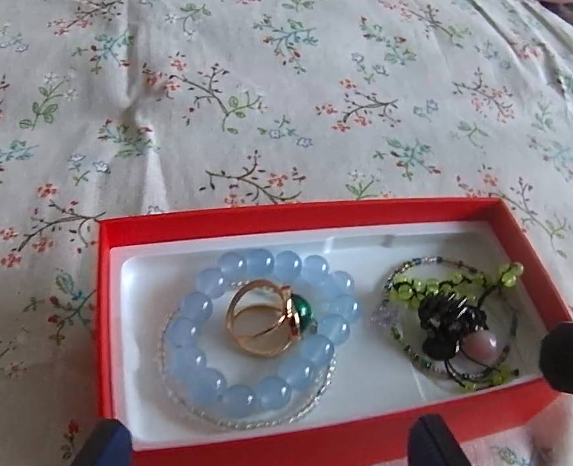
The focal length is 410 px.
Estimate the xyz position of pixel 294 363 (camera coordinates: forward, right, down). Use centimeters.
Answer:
(16.4, 0.3, 4.5)

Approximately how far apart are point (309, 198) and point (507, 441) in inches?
6.42

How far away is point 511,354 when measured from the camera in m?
0.185

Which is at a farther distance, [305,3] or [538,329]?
[305,3]

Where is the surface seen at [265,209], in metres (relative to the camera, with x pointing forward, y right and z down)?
(0.191, -0.008, -0.009)

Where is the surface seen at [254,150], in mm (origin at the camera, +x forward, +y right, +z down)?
(291, -19, -50)

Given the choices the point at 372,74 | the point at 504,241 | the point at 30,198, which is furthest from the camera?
the point at 372,74

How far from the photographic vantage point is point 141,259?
0.605ft

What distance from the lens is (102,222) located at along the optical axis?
17.6cm

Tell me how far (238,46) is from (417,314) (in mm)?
236

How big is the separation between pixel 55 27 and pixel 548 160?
0.384 metres

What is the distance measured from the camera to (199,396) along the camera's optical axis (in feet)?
0.503

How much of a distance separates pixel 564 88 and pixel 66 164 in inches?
15.95

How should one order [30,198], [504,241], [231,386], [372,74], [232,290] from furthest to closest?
[372,74]
[30,198]
[504,241]
[232,290]
[231,386]

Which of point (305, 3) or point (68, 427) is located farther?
point (305, 3)

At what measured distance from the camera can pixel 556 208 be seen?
29.6cm

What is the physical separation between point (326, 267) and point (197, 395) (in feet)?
0.241

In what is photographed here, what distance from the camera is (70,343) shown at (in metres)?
0.192

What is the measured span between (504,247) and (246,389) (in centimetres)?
13.8

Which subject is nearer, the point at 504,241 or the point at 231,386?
the point at 231,386

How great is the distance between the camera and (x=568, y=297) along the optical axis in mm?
250

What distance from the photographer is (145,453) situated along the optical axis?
0.392 feet

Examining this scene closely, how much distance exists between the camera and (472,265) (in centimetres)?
21.1
